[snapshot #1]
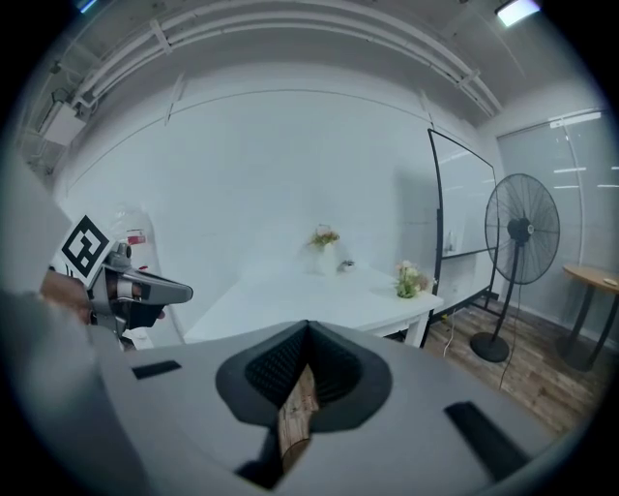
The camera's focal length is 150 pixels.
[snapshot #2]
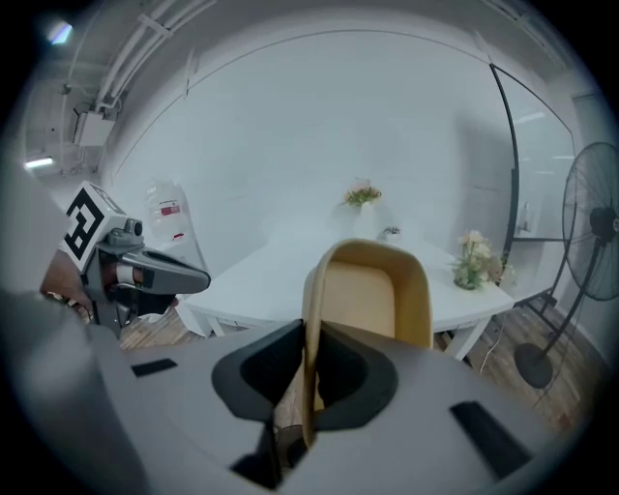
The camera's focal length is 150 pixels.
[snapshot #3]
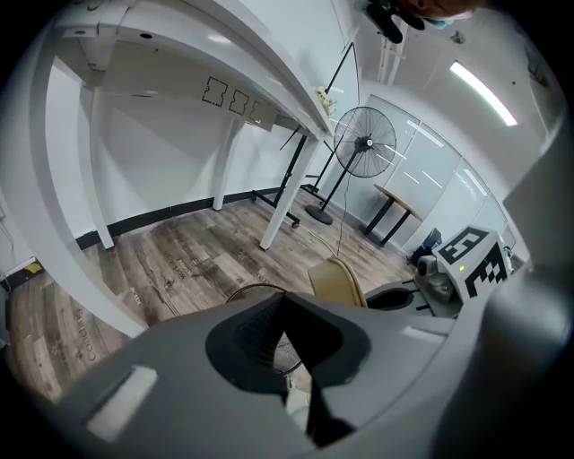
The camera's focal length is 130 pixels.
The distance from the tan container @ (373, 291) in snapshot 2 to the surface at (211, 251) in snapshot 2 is 123.6 centimetres.
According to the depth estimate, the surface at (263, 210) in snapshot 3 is 128.1 centimetres from the camera.
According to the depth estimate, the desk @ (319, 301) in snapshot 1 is 56.4 centimetres from the camera.
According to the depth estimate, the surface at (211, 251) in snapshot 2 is 103.6 centimetres from the camera.
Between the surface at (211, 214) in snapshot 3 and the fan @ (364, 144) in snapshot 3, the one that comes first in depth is the surface at (211, 214) in snapshot 3.
